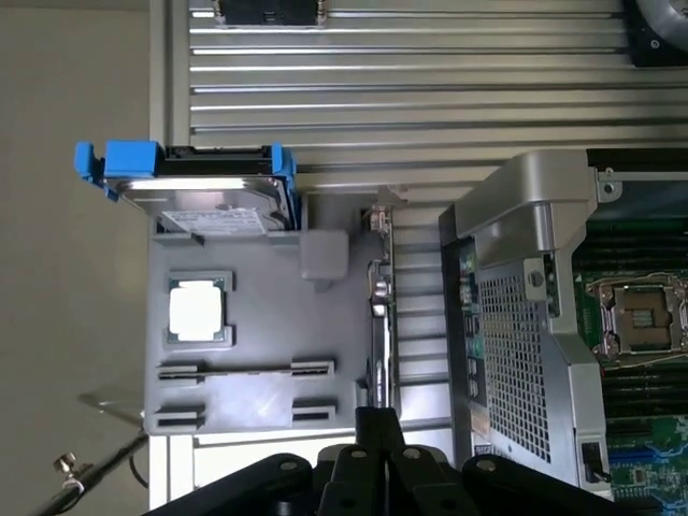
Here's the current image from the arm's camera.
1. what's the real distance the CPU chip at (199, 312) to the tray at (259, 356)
Approximately 2.5 inches
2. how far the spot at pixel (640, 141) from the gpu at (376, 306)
Approximately 13.5 inches
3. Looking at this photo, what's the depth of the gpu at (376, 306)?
Approximately 11.9 inches
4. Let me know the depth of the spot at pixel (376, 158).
Approximately 15.8 inches
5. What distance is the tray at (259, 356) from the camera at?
Approximately 14.2 inches
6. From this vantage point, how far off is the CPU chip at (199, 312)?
Approximately 13.8 inches
